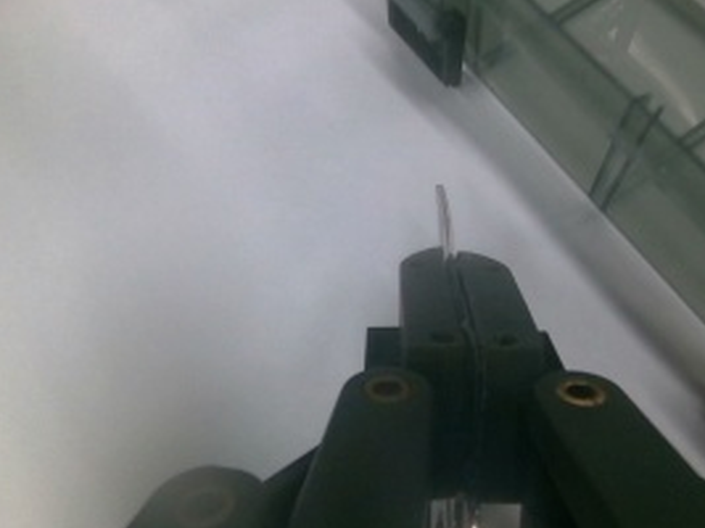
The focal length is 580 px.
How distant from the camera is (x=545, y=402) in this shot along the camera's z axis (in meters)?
0.066

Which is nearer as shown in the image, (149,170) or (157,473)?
(157,473)

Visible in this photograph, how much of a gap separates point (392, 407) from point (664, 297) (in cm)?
8.6

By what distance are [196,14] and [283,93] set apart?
0.042 m

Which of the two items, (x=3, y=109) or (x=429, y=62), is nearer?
(x=429, y=62)

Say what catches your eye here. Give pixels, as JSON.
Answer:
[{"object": "thin clear plastic divider", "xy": [447, 223]}]

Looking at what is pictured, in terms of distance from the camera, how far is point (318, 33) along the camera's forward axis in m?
0.165

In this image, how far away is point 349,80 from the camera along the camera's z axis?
15.7 centimetres

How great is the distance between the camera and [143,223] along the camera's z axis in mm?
155

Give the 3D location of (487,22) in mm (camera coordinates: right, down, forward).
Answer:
(29, -52, 121)

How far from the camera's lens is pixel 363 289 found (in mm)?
138

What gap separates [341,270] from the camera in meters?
0.140

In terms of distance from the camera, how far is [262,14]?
17.1 cm

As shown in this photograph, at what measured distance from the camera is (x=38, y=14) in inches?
7.35

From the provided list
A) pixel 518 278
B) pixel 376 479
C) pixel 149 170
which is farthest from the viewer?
pixel 149 170

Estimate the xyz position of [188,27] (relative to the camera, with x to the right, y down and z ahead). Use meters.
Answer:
(-0.048, -0.070, 0.174)

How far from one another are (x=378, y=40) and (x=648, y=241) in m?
0.090
